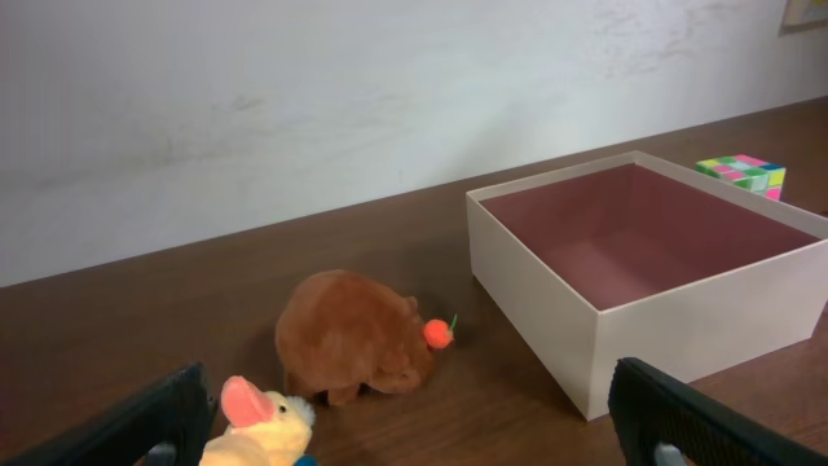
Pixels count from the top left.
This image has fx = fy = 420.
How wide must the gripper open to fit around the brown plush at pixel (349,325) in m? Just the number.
0.104

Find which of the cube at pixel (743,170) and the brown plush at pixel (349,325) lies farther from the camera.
cube

